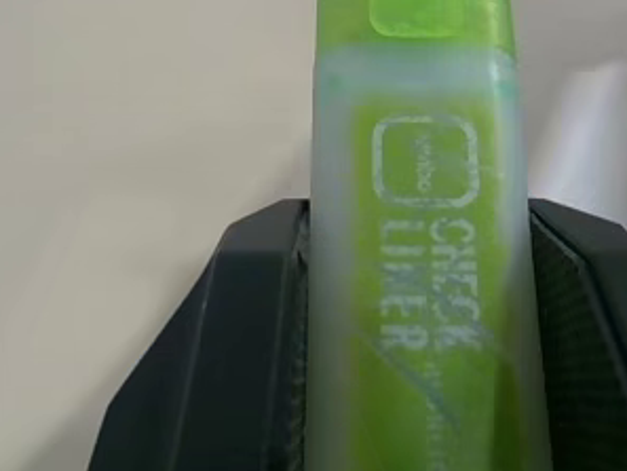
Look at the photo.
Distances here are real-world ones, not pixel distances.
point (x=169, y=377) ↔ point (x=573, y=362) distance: 1.4 in
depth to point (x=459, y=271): 3.2 in
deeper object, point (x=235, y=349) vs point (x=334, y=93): Point (x=334, y=93)
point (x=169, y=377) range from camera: 2.7 in
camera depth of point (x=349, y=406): 3.0 in
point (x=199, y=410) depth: 2.5 in
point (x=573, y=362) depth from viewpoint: 2.9 in
